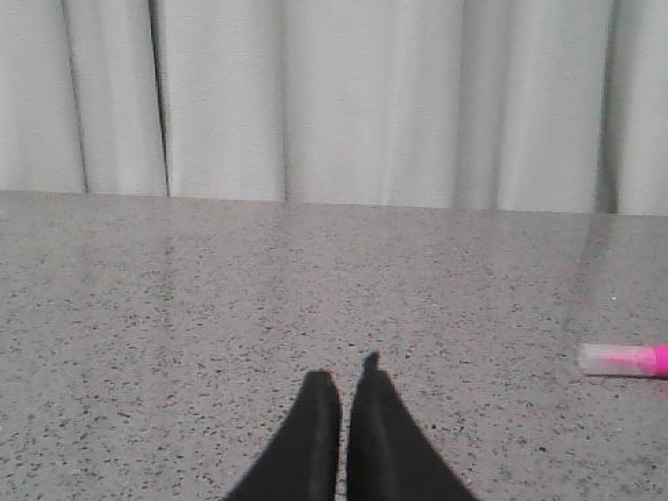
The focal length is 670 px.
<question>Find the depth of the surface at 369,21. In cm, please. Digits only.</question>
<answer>57.9</answer>
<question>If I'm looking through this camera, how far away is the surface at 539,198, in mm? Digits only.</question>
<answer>621</answer>
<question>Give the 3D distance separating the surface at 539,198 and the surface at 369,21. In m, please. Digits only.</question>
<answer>0.226</answer>
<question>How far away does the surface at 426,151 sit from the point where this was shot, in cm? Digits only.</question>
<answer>59.6</answer>
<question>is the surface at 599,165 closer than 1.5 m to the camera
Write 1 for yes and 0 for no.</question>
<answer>1</answer>
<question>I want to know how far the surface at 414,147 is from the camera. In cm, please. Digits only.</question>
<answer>59.3</answer>
